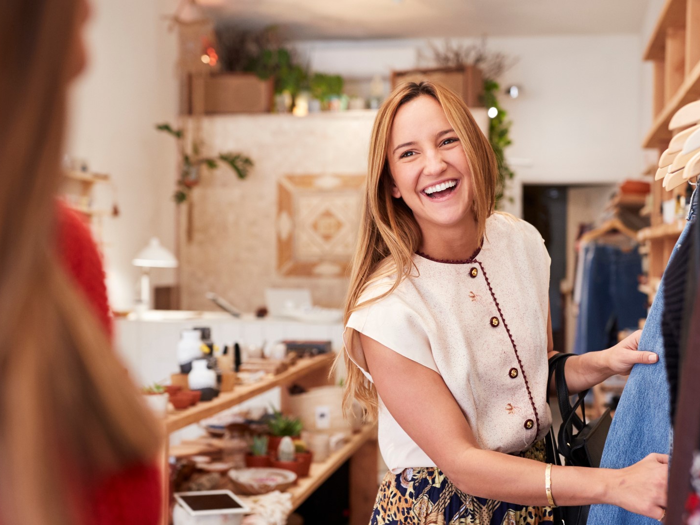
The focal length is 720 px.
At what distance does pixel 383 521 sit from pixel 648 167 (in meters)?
3.27

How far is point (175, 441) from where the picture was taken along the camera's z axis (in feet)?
14.1

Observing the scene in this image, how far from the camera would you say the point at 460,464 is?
121 centimetres

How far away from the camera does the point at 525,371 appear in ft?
4.81

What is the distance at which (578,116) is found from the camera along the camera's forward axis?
758cm

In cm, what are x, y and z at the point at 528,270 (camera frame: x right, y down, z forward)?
(39, 2, 157)

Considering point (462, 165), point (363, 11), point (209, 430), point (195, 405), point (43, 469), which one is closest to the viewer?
point (43, 469)

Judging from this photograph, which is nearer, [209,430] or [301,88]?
[209,430]

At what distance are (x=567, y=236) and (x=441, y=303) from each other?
7387mm

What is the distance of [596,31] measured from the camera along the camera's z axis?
7.52 metres

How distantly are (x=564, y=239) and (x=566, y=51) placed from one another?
213cm

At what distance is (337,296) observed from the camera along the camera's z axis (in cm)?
731

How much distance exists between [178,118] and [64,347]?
281 inches

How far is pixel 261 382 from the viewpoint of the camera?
3205mm

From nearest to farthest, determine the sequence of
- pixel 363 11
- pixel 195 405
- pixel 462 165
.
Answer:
pixel 462 165
pixel 195 405
pixel 363 11

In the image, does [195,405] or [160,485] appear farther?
[195,405]

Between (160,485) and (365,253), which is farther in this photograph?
(365,253)

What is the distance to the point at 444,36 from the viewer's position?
306 inches

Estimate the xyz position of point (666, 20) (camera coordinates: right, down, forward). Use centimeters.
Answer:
(144, -110, 327)

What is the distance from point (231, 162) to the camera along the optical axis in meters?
7.23

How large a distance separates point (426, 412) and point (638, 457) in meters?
0.36

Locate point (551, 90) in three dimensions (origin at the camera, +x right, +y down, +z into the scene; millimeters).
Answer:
(2144, -1829, 7648)

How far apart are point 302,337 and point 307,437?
1.39m
